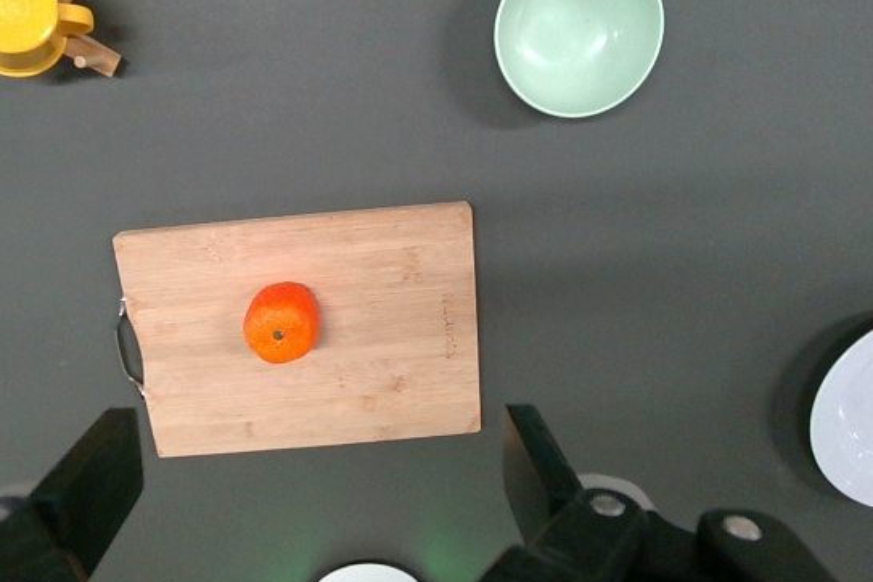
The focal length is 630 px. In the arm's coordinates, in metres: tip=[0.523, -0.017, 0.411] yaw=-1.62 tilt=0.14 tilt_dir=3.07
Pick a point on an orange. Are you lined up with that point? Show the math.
Orange: at (278, 320)
Where the gripper would land: (352, 173)
Gap right in the image: about -0.064 m
Gap up in the image: about -0.115 m
Image right, in the arm's axes = (cos(yaw), sin(yaw)) = (cos(-1.62), sin(-1.62)) = (-0.049, -0.999)
Image up, in the arm's axes = (-sin(yaw), cos(yaw)) = (0.999, -0.049)
Move = gap right * image right + gap up * image up = -0.064 * (-0.049, -0.999) + (-0.115) * (0.999, -0.049) = (-0.112, 0.070) m
Target = tip + move = (0.523, -0.017) + (-0.112, 0.070) = (0.411, 0.053) m
Length of the move = sqrt((-0.112)^2 + 0.070^2) = 0.132 m
Lined up (within 0.02 m)? 0.132 >= 0.02, so no
